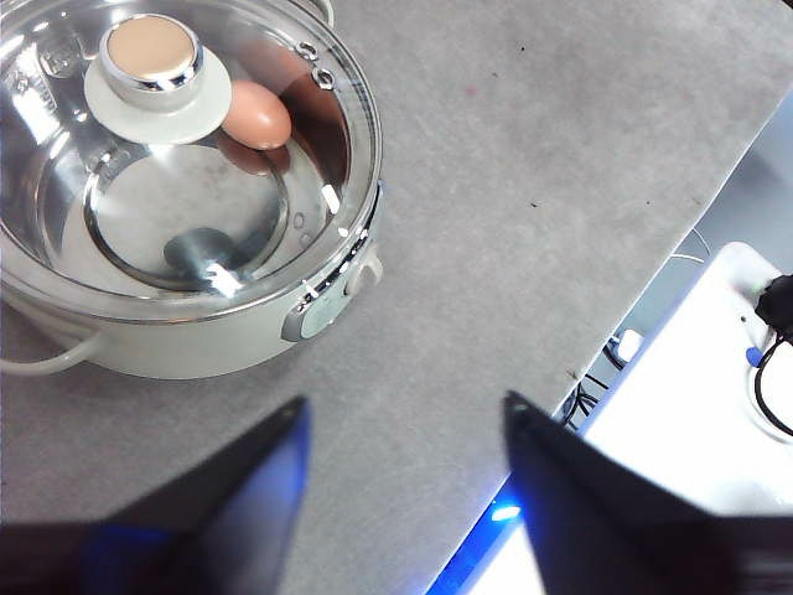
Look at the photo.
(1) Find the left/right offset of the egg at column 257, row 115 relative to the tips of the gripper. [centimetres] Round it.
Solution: Roughly 11 centimetres to the left.
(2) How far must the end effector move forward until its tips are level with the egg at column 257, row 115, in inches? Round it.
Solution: Something like 12 inches.
